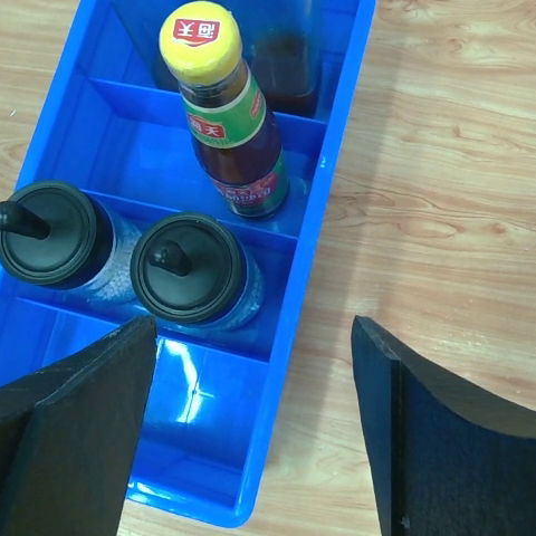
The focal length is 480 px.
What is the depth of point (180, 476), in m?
0.296
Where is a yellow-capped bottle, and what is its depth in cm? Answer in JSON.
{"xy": [235, 128], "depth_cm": 23.9}
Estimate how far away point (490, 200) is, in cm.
36.7
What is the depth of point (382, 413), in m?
0.108
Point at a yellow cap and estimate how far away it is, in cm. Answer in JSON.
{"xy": [201, 45], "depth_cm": 19.3}
